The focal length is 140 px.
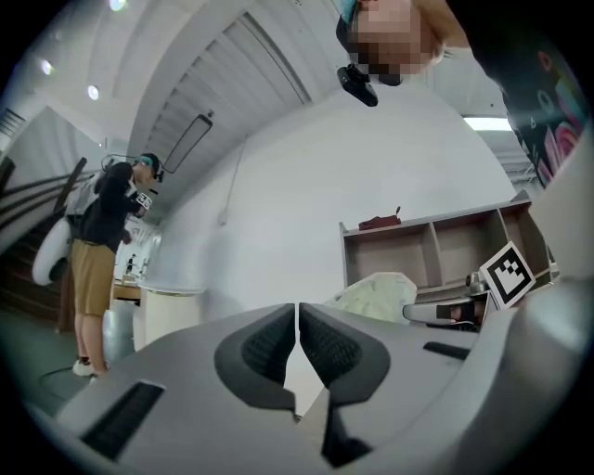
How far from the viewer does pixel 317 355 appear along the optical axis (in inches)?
3.11

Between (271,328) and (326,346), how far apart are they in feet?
0.116

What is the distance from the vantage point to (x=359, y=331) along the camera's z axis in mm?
61

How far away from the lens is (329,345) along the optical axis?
0.070 meters

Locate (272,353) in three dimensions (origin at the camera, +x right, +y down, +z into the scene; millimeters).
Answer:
(-16, 76, 74)

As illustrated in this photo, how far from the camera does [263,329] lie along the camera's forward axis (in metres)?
0.068

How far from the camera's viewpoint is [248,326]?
0.220 ft

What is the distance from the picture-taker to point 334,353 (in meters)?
0.066

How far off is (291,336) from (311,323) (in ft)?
0.081

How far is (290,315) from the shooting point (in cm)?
9.4

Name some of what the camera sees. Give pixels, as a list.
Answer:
- pack (376,296)

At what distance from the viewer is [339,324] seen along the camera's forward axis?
70 millimetres

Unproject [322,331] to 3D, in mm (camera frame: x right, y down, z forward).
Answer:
(15, 58, 75)

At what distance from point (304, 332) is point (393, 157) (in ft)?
1.692
